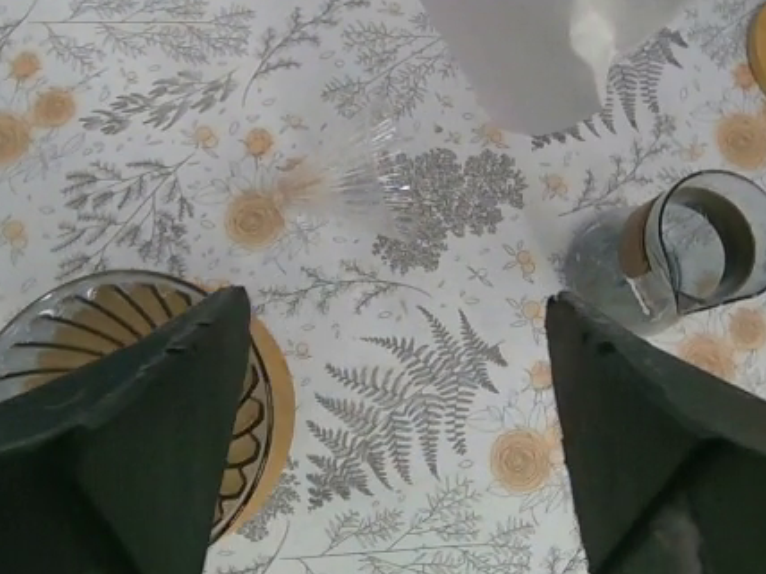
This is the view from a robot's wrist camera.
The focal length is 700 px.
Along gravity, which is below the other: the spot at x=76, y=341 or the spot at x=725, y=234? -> The spot at x=725, y=234.
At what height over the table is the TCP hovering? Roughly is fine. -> 13 inches.
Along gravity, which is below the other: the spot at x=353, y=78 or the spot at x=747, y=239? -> The spot at x=353, y=78.
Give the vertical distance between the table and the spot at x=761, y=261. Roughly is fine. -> 5 inches.
